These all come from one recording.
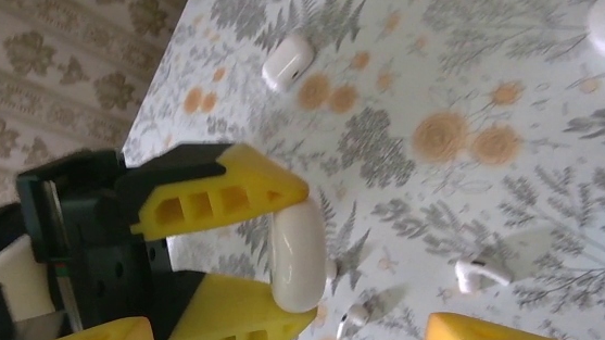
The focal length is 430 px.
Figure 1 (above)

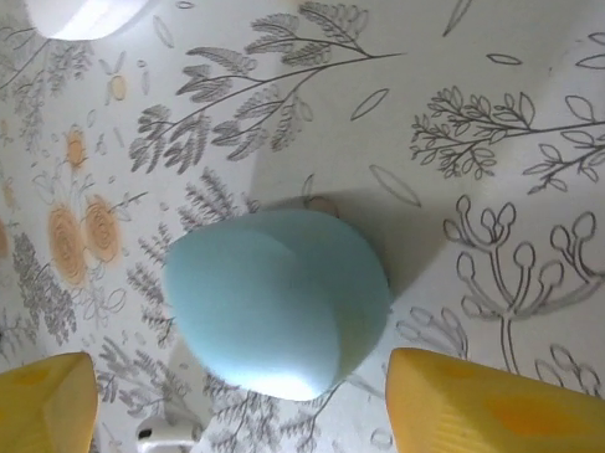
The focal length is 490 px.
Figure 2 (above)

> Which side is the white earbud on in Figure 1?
Right
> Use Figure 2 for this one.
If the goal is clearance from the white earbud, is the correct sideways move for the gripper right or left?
Right
